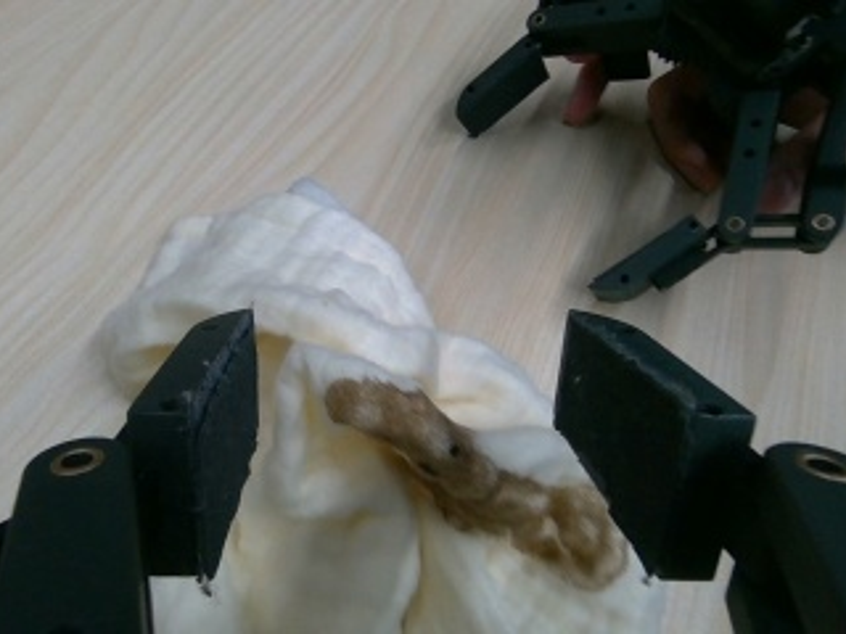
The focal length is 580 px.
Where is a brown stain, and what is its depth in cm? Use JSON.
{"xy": [556, 524], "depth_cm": 11.7}
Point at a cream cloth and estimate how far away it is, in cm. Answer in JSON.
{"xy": [350, 561], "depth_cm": 12.8}
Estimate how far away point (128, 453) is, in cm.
6.7
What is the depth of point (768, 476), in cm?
6.4
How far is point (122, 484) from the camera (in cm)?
6.1
